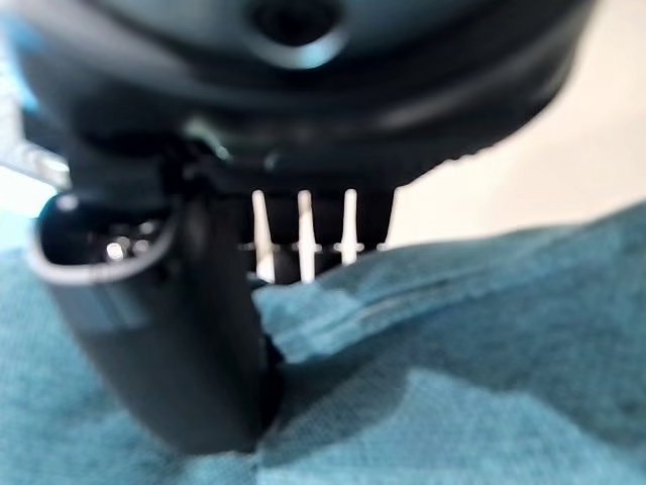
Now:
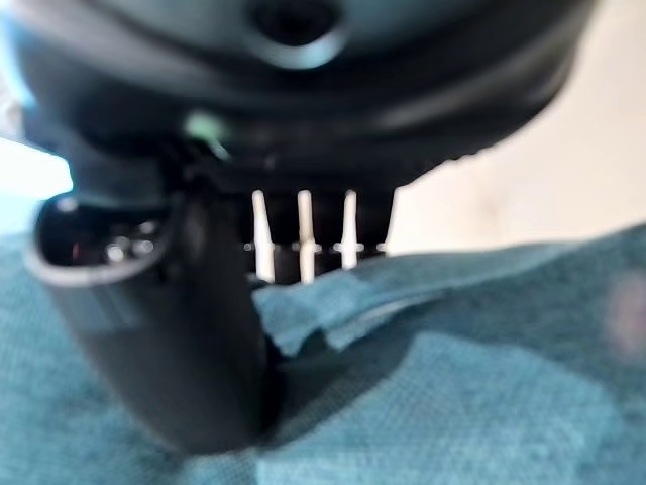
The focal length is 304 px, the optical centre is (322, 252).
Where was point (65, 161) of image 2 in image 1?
on the gripper
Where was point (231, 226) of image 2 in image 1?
on the gripper
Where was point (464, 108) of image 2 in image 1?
on the gripper
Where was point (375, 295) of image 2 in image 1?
moved
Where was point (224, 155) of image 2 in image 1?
on the gripper
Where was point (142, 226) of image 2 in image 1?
on the gripper
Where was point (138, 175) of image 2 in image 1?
on the gripper
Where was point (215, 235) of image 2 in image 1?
on the gripper
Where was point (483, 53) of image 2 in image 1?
on the gripper
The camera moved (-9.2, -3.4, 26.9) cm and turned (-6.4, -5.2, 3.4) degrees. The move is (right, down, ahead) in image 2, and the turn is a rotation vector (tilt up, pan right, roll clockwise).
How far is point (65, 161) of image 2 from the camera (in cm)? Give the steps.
In image 1: it moves with the camera, so can't triangulate
Estimated depth: about 5.8 cm
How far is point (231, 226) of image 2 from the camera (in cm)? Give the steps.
In image 1: it moves with the camera, so can't triangulate
Estimated depth: about 7.6 cm
